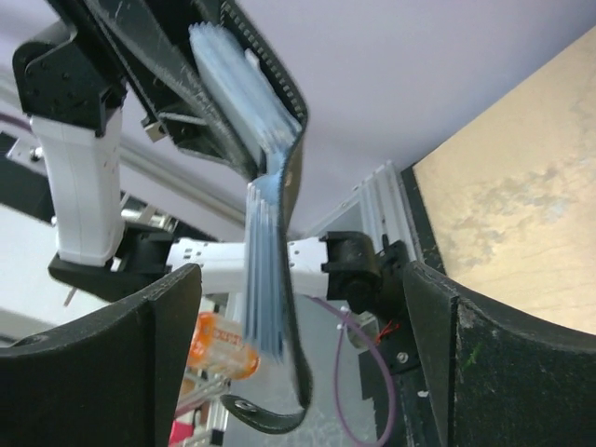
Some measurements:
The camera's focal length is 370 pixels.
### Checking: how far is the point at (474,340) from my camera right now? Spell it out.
Nine centimetres

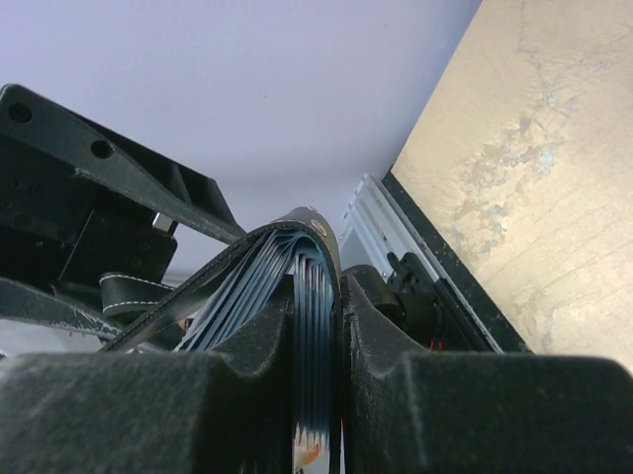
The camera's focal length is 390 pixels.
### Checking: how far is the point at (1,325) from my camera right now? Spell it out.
Twenty-eight centimetres

